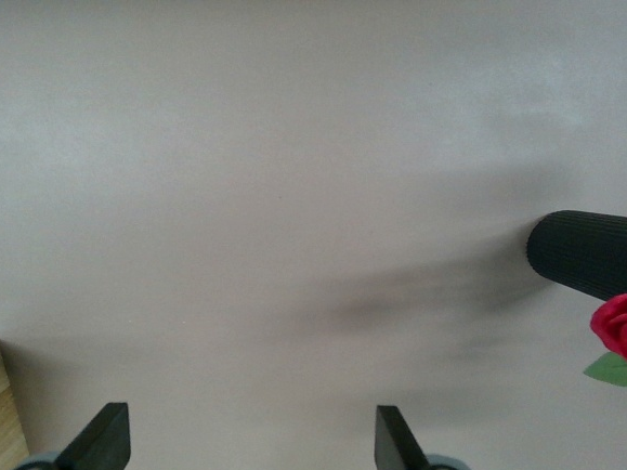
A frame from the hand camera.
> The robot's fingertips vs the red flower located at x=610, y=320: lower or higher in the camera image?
lower
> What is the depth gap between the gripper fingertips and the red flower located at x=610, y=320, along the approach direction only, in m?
0.112
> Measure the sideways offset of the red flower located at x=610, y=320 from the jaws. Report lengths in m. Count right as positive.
+0.229
